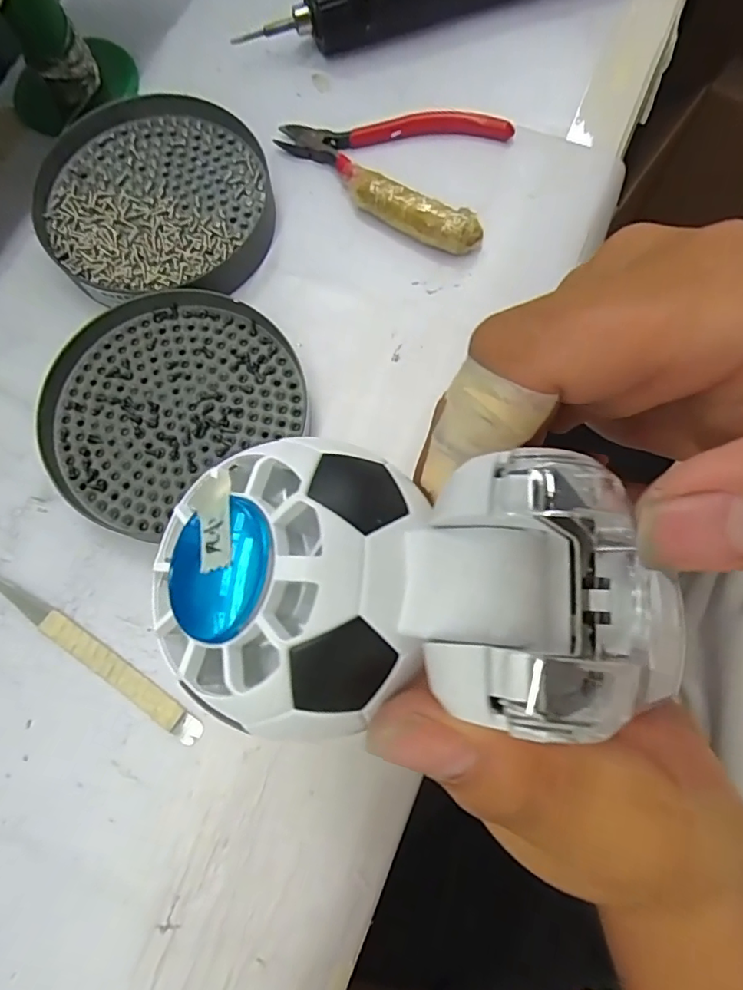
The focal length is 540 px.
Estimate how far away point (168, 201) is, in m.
0.26
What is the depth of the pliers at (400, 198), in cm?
27.5
